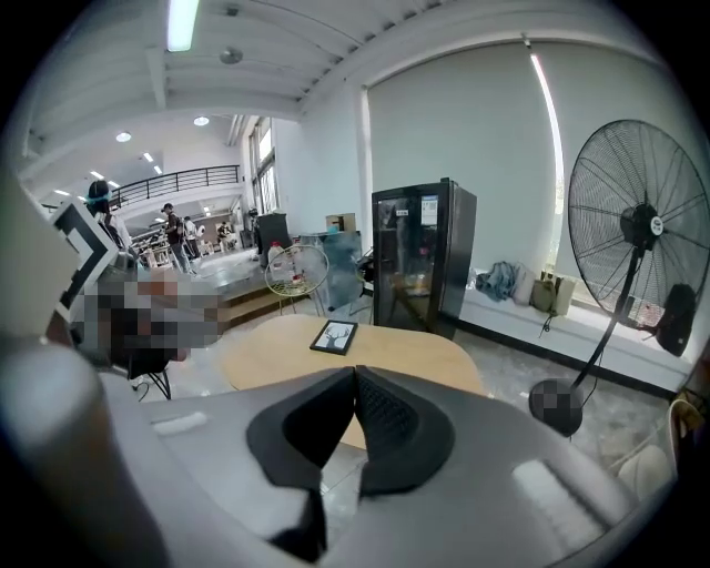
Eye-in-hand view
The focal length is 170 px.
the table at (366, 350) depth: 63.7 centimetres
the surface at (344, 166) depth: 173.5 centimetres
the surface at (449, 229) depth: 53.5 centimetres
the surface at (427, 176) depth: 131.4 centimetres
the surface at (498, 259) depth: 112.2 centimetres
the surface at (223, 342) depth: 136.4 centimetres
